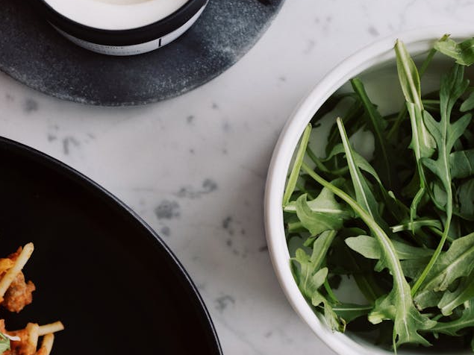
The distance between the lens and the arugula leaf @ (400,286) is 0.45 metres.
From the lens, the point at (339,169) is about 0.47 metres away.
The real-world distance between the arugula leaf @ (400,286) and the point at (270,336) is approximately 0.08 metres.
The z-distance from the camera to the point at (416,255) is 0.46 metres.
Measured point to point, the point at (416,255) and the point at (339,169) are 0.05 metres apart.
